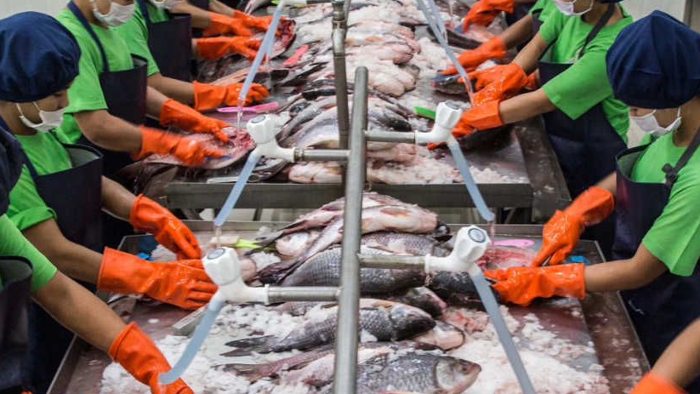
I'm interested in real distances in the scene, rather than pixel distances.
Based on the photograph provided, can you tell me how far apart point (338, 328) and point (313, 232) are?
59.3 inches

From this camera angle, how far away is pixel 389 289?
270 cm

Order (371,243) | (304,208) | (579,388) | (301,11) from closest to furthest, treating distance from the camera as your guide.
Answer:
(579,388) → (371,243) → (304,208) → (301,11)

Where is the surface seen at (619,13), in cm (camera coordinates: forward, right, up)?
(367, 112, 76)

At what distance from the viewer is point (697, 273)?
270 cm

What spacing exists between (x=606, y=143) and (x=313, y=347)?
1769 mm

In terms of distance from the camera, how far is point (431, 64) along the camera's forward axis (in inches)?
186

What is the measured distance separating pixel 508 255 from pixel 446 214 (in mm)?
1776

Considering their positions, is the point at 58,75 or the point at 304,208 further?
the point at 304,208

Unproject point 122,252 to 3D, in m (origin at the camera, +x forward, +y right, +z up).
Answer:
(3.12, -0.81, -0.20)

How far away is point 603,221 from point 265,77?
202cm

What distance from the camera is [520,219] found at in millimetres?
3806

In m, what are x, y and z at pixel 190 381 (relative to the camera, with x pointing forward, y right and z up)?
(2.52, -0.46, -0.54)

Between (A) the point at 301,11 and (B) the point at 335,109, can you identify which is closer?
(B) the point at 335,109

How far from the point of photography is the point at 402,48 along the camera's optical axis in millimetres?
4611

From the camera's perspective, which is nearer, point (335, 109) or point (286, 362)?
point (286, 362)

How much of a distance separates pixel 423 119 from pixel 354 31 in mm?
1160

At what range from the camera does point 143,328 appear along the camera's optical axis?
9.26 feet

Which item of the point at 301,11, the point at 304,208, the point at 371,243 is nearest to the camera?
the point at 371,243

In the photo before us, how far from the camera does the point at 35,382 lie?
2.96 m

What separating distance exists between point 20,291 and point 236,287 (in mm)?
793

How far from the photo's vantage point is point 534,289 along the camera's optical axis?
2.77m

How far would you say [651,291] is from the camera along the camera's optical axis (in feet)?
9.38
